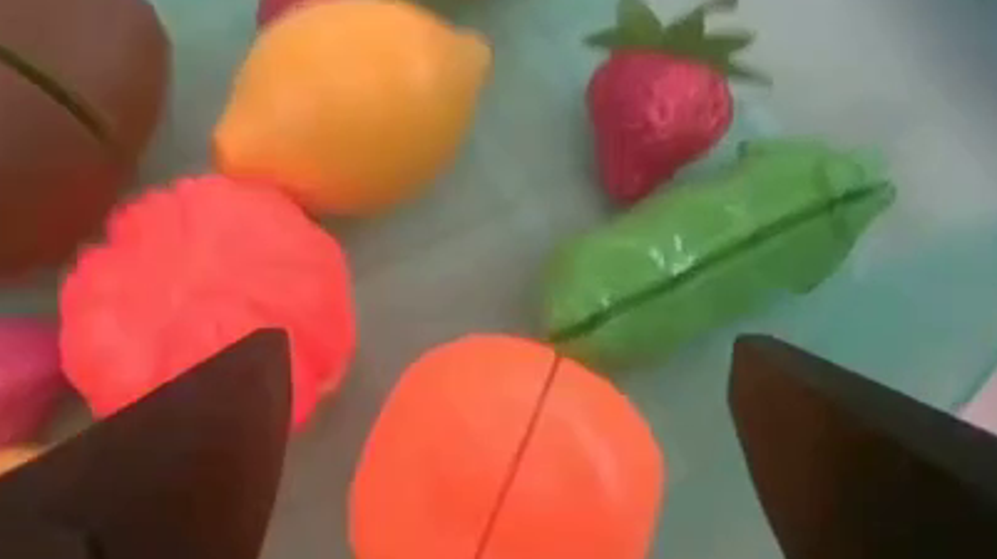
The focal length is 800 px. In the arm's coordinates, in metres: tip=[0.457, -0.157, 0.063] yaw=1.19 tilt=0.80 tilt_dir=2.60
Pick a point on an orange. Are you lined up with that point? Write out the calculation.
Orange: at (503, 505)
Where the gripper would land if it went straight down: (491, 401)
Offset right in the picture ≈ 0.001 m
Offset up in the picture ≈ -0.014 m
Picture right, in the arm's axes = (cos(yaw), sin(yaw)) = (cos(1.19), sin(1.19)) = (0.372, 0.928)
Picture up, in the arm's axes = (-sin(yaw), cos(yaw)) = (-0.928, 0.372)
Move = offset right × picture right + offset up × picture up = 0.001 × (0.372, 0.928) + (-0.014) × (-0.928, 0.372) = (0.013, -0.004) m
New position = tip + move = (0.457, -0.157) + (0.013, -0.004) = (0.470, -0.161) m
Distance to move = √(0.013² + (-0.004)²) = 0.014 m
Lined up (within 0.02 m)? 0.014 < 0.02, so yes
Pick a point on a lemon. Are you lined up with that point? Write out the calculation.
Lemon: at (361, 78)
Where the gripper would land if it went straight down: (491, 401)
Offset right in the picture ≈ -0.021 m
Offset up in the picture ≈ 0.063 m
Picture right, in the arm's axes = (cos(yaw), sin(yaw)) = (cos(1.19), sin(1.19)) = (0.372, 0.928)
Picture up, in the arm's axes = (-sin(yaw), cos(yaw)) = (-0.928, 0.372)
Move = offset right × picture right + offset up × picture up = -0.021 × (0.372, 0.928) + 0.063 × (-0.928, 0.372) = (-0.066, 0.004) m
New position = tip + move = (0.457, -0.157) + (-0.066, 0.004) = (0.391, -0.153) m
Distance to move = √((-0.066)² + 0.004²) = 0.066 m
Lined up (within 0.02 m)? 0.066 ≥ 0.02, so no
